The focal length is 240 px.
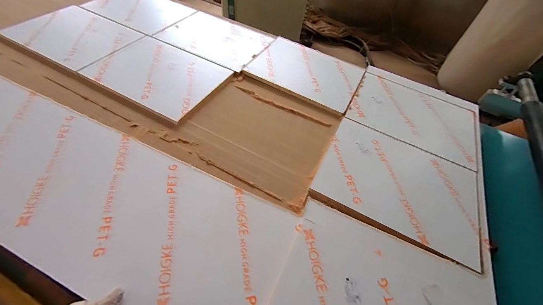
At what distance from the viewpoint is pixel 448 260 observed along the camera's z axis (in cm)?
58.7

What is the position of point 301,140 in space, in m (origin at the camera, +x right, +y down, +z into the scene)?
(0.101, -0.040, 0.811)

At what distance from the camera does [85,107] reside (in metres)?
0.849

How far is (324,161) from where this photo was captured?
74.6 centimetres

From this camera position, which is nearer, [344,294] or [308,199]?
[344,294]

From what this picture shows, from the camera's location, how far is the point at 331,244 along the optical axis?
22.75 inches

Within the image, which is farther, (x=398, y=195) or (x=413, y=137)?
(x=413, y=137)

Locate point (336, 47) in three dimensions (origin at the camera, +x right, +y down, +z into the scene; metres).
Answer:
(0.732, -1.176, 2.652)

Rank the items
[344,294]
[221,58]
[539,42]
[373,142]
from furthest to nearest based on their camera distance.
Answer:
1. [539,42]
2. [221,58]
3. [373,142]
4. [344,294]

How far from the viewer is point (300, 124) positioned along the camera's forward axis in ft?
2.826

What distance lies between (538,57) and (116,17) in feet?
9.028

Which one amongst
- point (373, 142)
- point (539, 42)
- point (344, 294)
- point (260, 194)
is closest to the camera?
point (344, 294)

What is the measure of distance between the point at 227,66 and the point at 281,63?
0.234 metres

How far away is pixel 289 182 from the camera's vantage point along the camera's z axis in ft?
2.305

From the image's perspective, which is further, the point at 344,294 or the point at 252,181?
the point at 252,181

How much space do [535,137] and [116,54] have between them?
5.093ft

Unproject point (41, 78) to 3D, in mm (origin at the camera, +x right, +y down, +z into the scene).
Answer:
(-839, -268, 863)

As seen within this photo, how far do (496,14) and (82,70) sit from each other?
8.644 feet

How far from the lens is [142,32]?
112.0 centimetres

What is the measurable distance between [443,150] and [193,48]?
1.076 meters

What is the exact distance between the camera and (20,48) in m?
0.916

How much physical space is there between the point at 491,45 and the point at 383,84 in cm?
150.2

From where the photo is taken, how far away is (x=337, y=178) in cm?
71.6
